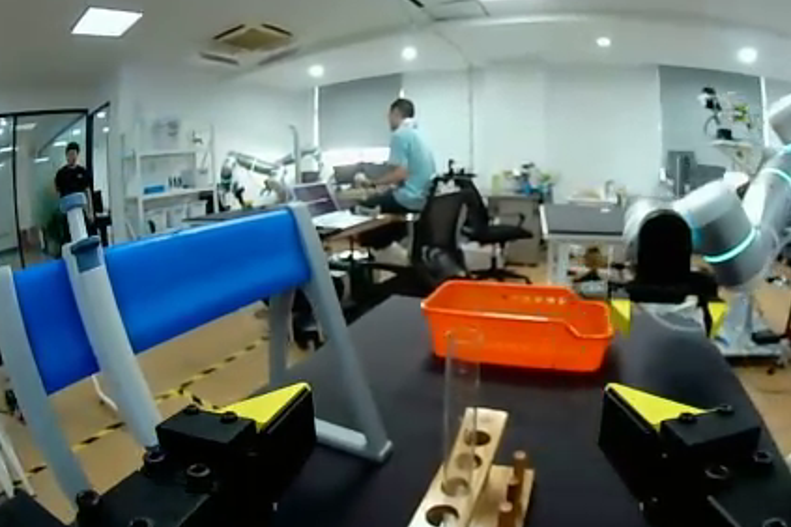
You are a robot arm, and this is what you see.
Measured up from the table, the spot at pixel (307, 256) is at 9.0 inches.
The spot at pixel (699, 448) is 10.0 inches above the table.
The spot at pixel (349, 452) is 0.0 inches above the table.
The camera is 12.0 inches above the table.
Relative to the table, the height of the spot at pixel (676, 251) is 8.2 inches.
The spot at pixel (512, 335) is 2.3 inches above the table.
